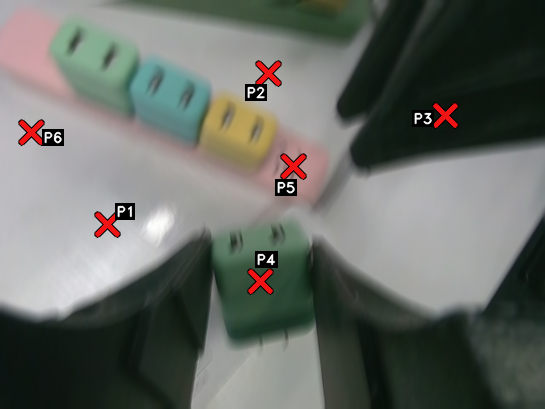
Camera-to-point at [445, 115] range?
12.0 centimeters.

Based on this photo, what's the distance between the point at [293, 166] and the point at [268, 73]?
9.2 centimeters.

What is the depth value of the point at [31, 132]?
22.2 centimeters.

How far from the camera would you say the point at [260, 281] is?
13.3 centimeters.

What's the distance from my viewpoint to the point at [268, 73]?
27.9 centimeters.

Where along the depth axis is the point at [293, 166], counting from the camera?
24.3 centimeters.

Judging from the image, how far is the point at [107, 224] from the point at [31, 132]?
8.0 centimeters.

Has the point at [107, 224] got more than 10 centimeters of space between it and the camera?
Yes.

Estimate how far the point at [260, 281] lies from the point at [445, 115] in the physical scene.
9.3 centimeters.

